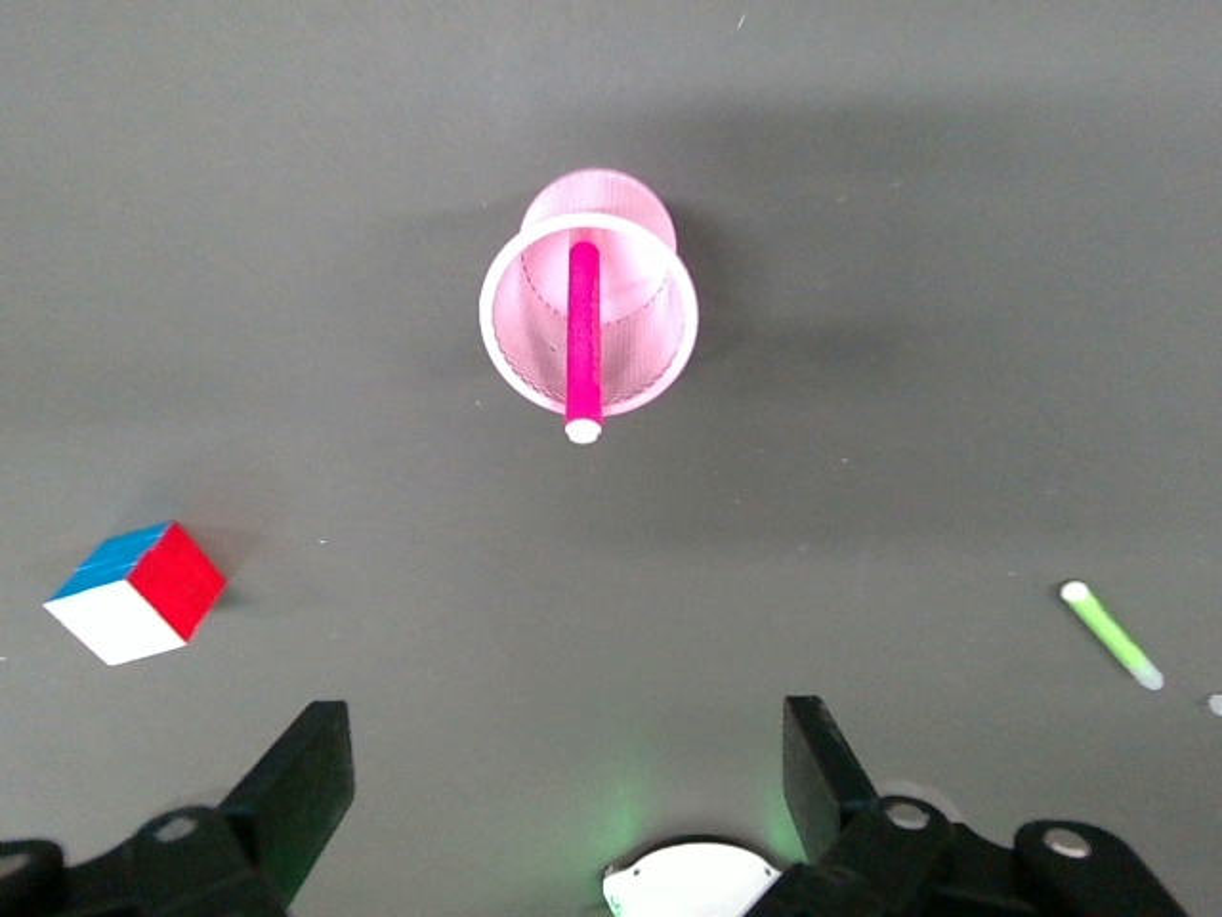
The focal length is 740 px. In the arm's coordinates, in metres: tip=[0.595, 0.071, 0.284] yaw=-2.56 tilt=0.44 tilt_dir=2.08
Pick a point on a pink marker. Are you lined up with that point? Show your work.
Pink marker: pixel (583, 381)
Spot straight below the gripper: (609, 357)
Error right in the image ≈ -0.010 m
Error up in the image ≈ 0.011 m (measured in the arm's xy plane; from this camera angle, the point appears below the landing spot)
Image right, in the arm's axes = (cos(yaw), sin(yaw)) = (cos(-2.56), sin(-2.56)) = (-0.836, -0.549)
Image up, in the arm's axes = (-sin(yaw), cos(yaw)) = (0.549, -0.836)
Move = error right * image right + error up * image up = -0.010 * (-0.836, -0.549) + 0.011 * (0.549, -0.836) = (0.014, -0.004) m
Goal = tip + move = (0.595, 0.071) + (0.014, -0.004) = (0.609, 0.067) m
Distance to move = sqrt(0.014^2 + (-0.004)^2) = 0.015 m
Lined up (within 0.02 m)? 0.015 < 0.02, so yes
